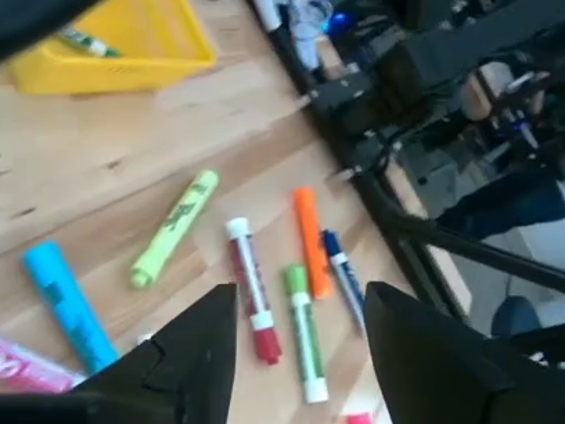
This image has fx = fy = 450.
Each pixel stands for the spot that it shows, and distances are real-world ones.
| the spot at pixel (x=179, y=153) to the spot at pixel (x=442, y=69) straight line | 30.1 cm |
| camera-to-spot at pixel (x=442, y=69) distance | 49.2 cm |
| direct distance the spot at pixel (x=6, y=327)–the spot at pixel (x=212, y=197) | 19.4 cm |
